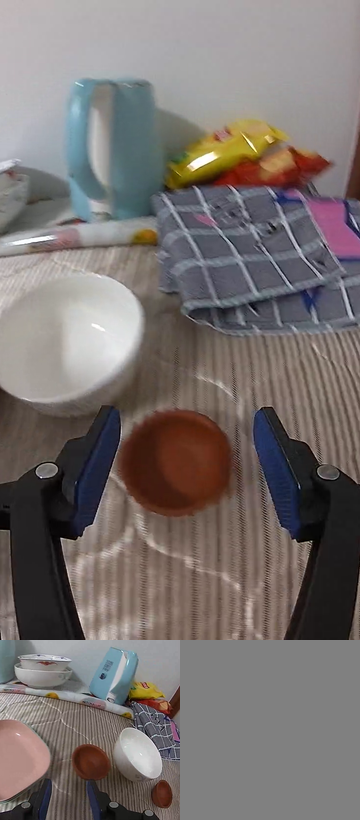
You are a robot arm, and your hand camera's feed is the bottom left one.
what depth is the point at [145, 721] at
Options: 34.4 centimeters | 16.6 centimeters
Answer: 34.4 centimeters
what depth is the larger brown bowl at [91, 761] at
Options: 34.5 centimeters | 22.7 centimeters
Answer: 22.7 centimeters
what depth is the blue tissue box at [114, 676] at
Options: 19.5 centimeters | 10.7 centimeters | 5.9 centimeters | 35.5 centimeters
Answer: 35.5 centimeters
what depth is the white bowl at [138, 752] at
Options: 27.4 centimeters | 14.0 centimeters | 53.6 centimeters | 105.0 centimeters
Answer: 27.4 centimeters
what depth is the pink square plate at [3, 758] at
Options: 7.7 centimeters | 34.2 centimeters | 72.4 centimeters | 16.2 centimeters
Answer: 16.2 centimeters
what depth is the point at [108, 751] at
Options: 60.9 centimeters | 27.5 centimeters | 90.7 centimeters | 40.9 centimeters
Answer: 27.5 centimeters
